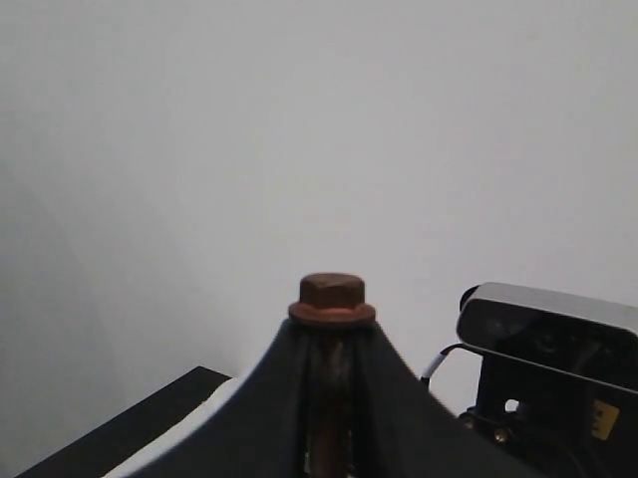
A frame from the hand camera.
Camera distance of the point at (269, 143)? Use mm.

Around 685 millimeters.

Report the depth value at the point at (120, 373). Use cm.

Close to 88 centimeters.

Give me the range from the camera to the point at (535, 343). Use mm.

It's roughly 195 millimeters from the lens.

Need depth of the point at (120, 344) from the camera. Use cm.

Approximately 86 centimeters.

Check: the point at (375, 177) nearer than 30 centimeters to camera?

No.

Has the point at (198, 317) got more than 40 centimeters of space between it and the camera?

Yes.

